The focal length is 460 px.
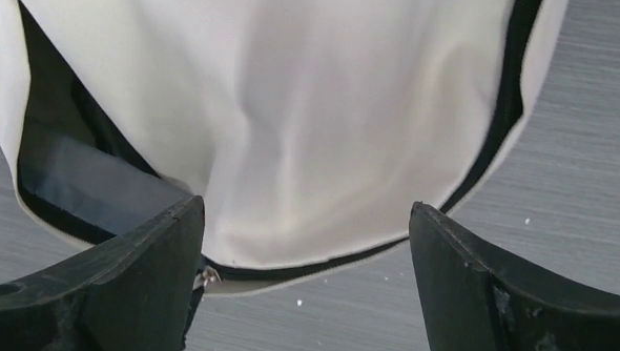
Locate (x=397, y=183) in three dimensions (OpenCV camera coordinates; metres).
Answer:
(0.041, 0.004, 0.211)

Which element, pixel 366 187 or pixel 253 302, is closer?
pixel 366 187

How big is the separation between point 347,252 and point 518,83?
4.12 inches

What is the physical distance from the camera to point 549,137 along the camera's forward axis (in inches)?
11.00

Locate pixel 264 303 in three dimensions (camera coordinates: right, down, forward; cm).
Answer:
(-3.6, 10.0, 35.9)

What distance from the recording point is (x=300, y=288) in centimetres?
34.9

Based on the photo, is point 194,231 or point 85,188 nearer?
point 194,231

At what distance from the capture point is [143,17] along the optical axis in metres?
0.208

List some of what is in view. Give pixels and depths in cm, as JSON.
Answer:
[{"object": "bag", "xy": [285, 64], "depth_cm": 20.5}]

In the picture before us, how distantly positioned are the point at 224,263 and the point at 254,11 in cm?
11.7

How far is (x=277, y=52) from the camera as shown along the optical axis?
20.3 cm

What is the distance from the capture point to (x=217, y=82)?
8.24 inches

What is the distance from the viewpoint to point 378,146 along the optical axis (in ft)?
0.693

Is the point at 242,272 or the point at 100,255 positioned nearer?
the point at 100,255

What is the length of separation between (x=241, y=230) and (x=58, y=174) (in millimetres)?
126

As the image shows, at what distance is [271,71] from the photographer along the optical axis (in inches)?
8.12

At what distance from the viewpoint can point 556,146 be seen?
0.280 m

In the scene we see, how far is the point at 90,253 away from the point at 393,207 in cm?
13.9
